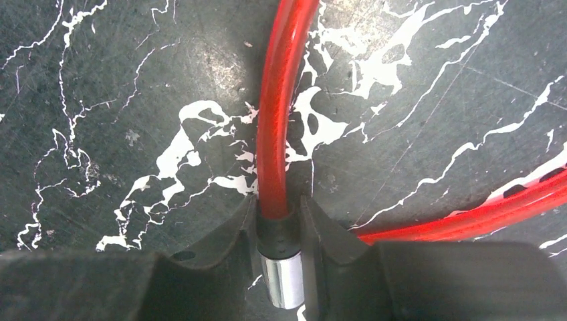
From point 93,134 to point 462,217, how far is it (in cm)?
19.0

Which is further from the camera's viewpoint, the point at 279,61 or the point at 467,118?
the point at 467,118

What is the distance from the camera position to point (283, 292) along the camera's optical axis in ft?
0.47

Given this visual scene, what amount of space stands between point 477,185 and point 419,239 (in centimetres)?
4.0

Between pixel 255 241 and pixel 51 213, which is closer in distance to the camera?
pixel 255 241

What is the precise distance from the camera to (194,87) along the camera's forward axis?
123 mm

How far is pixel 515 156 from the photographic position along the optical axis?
13.7cm

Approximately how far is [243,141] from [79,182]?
9.0 cm

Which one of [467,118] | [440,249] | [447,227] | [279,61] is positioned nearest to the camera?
[440,249]

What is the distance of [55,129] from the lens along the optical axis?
0.439 ft

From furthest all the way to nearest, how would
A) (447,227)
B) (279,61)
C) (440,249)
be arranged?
(447,227)
(279,61)
(440,249)

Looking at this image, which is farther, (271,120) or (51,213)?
(51,213)

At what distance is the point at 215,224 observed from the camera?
162 mm

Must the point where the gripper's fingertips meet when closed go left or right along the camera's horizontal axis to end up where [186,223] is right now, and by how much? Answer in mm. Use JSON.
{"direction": "left", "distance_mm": 47}

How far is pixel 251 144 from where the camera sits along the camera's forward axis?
13.6cm

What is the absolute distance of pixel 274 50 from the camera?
0.11 m

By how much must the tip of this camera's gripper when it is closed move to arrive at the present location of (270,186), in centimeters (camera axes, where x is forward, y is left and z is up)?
(-2.1, -0.2, 0.7)

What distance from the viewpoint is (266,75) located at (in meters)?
0.11

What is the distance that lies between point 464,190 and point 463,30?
7.9 cm

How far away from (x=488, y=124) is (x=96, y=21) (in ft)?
0.56

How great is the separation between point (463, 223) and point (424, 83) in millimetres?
81

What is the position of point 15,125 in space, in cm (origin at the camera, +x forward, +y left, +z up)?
(13.3, 12.5, 1.8)

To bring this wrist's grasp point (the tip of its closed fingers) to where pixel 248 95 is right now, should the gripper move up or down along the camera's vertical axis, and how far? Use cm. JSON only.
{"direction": "up", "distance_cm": 4.7}

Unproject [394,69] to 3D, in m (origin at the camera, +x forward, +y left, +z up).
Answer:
(0.118, -0.045, 0.038)

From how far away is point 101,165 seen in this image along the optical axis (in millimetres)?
143

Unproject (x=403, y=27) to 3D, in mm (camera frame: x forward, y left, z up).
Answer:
(110, -46, 52)

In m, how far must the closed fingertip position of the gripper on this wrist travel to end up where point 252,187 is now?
0.01
